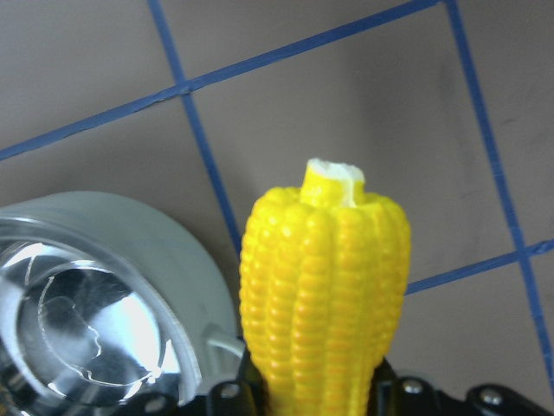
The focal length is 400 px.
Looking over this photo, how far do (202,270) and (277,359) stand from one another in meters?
0.205

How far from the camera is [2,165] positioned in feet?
1.208

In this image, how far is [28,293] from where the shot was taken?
336 mm

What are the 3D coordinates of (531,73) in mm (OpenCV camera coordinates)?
(216, -116, 341)

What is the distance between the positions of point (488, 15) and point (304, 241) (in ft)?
1.078

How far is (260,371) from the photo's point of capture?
12.7cm

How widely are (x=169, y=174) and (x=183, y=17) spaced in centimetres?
13.5

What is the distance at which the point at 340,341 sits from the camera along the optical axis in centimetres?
11.7

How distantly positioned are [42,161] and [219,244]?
0.178 meters

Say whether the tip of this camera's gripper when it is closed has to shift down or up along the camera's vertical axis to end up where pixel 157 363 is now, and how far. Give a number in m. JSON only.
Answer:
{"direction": "down", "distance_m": 0.073}

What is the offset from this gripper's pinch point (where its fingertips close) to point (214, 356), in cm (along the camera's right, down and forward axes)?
(-5.5, 4.1, 10.9)

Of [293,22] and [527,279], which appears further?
[527,279]

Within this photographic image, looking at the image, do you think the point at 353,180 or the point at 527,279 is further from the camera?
the point at 527,279

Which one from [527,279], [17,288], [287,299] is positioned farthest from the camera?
[527,279]

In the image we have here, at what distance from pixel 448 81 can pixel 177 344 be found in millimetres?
300

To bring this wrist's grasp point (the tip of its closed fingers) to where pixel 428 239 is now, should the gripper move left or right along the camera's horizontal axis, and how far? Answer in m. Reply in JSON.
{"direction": "right", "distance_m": 0.124}

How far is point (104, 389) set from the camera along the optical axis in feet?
1.127

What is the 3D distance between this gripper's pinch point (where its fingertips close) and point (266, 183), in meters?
0.219

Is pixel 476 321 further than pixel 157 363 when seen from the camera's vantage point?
Yes

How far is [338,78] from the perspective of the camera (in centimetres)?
34.7

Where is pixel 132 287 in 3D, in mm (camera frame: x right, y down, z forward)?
(-89, 48, 245)

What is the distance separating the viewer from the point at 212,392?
113 mm

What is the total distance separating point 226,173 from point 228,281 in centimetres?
10.0

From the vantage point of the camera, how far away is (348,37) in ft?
1.120

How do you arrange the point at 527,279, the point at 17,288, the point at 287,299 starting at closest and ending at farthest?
1. the point at 287,299
2. the point at 17,288
3. the point at 527,279

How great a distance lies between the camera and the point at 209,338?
0.886 feet

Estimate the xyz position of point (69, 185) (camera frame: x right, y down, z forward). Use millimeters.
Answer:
(-191, -21, 367)
